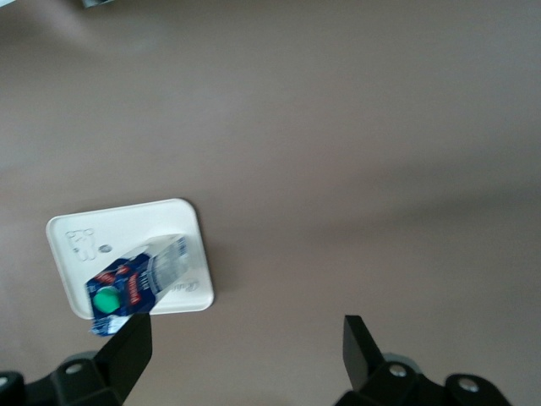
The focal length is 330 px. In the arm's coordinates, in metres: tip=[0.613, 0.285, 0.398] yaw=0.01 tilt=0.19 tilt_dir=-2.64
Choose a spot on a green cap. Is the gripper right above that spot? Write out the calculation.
Green cap: at (106, 300)
Going straight down, the gripper lands at: (302, 192)
Gap right in the picture ~ -0.240 m
Gap up in the picture ~ -0.113 m
Picture right, in the arm's axes = (cos(yaw), sin(yaw)) = (cos(0.01), sin(0.01)) = (1.000, 0.010)
Picture up, in the arm's axes = (-sin(yaw), cos(yaw)) = (-0.010, 1.000)
Move = gap right * picture right + gap up * picture up = -0.240 * (1.000, 0.010) + (-0.113) * (-0.010, 1.000) = (-0.239, -0.115) m
Target = tip + move = (0.613, 0.285) + (-0.239, -0.115) = (0.374, 0.170) m
Distance to move = sqrt((-0.239)**2 + (-0.115)**2) = 0.265 m
Lined up (within 0.02 m)? 0.265 >= 0.02, so no
